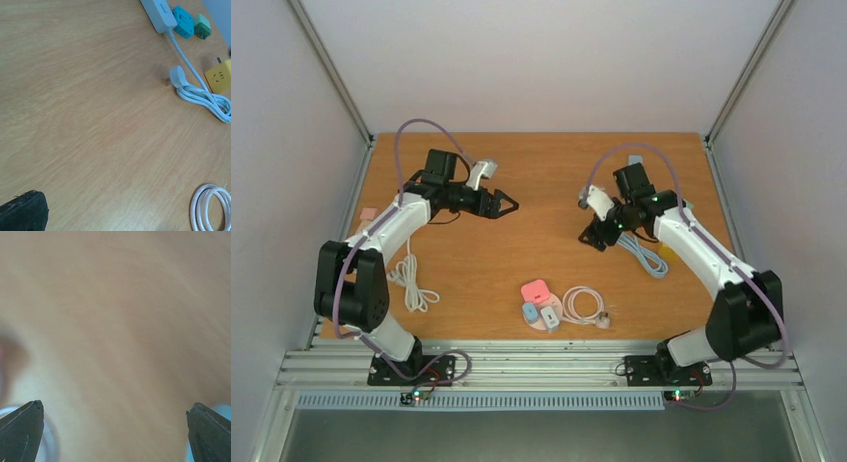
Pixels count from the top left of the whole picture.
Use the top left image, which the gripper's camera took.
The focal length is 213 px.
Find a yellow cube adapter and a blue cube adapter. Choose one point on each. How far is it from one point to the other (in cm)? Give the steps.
Yellow cube adapter: pixel (225, 76), depth ≈ 45.3 cm
Blue cube adapter: pixel (183, 20), depth ≈ 46.7 cm
Gap across the image ≈ 15.4 cm
Depth gap = 46.7 - 45.3 = 1.4 cm
Total distance = sqrt(gap across the image^2 + depth gap^2) = sqrt(15.4^2 + 1.4^2) = 15.5 cm
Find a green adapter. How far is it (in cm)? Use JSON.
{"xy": [202, 25], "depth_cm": 49.9}
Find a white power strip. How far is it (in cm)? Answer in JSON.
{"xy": [159, 13], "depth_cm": 40.0}
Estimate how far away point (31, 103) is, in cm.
23.7
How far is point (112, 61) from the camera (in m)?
0.327
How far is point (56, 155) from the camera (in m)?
0.238
